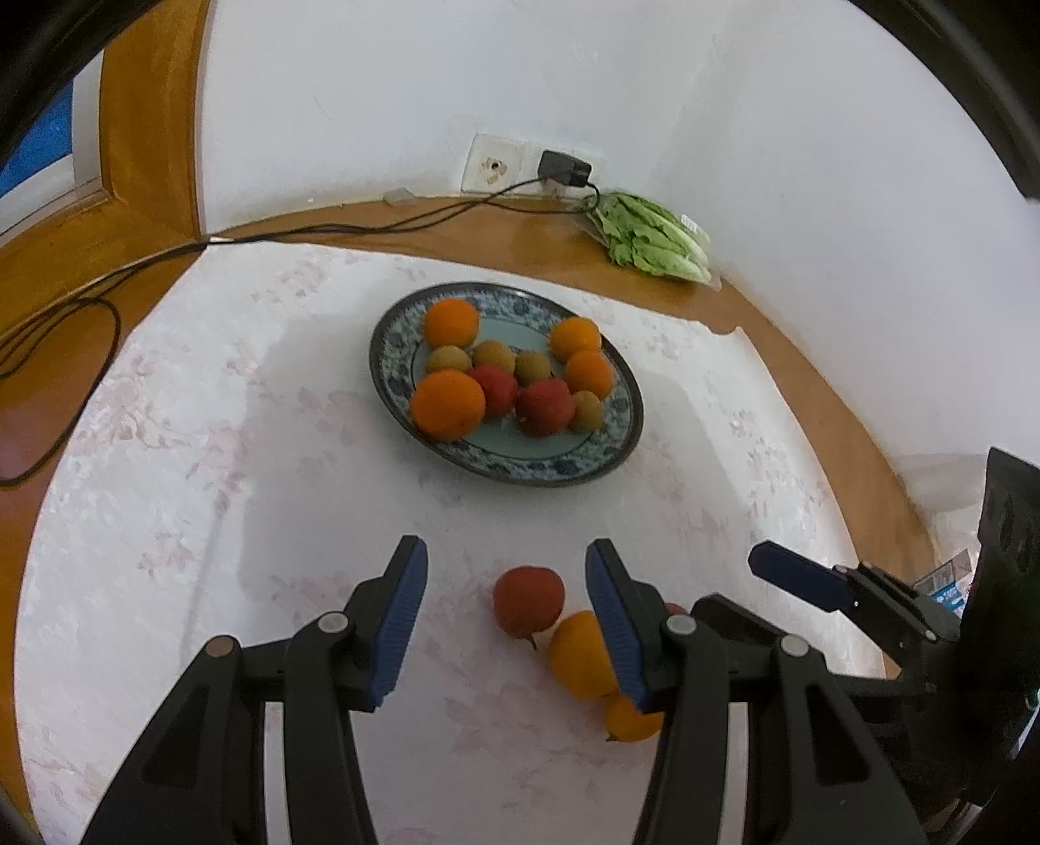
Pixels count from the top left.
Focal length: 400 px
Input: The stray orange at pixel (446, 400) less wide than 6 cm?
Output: yes
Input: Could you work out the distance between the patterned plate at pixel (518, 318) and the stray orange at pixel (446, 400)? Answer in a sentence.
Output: My estimate is 13.9 cm.
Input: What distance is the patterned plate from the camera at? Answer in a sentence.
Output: It's roughly 29.3 cm from the lens.
